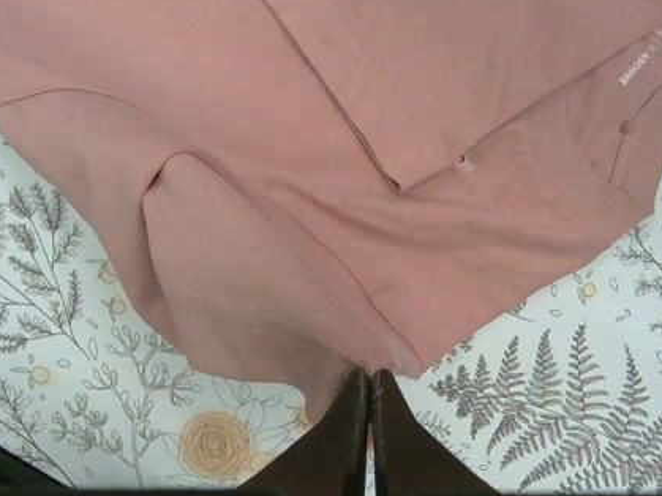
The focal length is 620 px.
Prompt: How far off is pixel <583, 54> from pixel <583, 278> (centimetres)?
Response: Best guess: 11.4 centimetres.

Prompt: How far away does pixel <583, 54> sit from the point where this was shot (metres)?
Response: Somewhere near 0.310 metres.

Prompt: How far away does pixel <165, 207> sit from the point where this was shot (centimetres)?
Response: 20.6 centimetres or so.

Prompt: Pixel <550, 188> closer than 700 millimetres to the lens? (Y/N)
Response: Y

